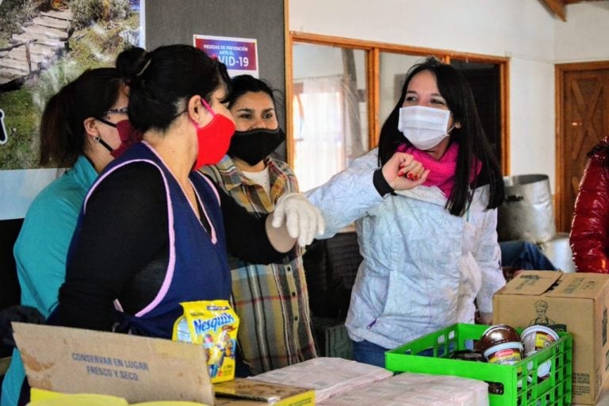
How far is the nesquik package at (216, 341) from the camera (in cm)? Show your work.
Opposite edges: (213, 299), (213, 383)
Physical span ~ 14.4 cm
Apparent span = 383 - 299 = 84 px
Focal length ~ 800 px
Depth = focal length * physical span / apparent span = 800 * 14.4 / 84 = 137.1 cm
